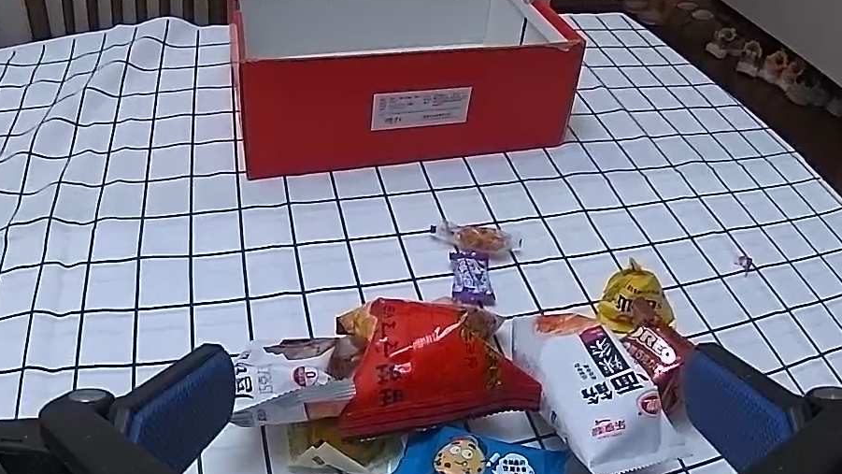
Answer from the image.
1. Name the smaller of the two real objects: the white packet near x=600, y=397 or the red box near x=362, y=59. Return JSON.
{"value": "white packet"}
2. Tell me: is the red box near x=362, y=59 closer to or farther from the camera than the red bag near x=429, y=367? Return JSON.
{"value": "farther"}
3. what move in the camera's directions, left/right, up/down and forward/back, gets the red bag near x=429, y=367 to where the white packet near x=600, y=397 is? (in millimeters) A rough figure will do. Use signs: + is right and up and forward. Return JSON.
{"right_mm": 85, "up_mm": -14, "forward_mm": -10}
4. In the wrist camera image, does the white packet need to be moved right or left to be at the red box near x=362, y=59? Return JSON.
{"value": "left"}
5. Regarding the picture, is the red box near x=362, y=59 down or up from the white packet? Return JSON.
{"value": "up"}
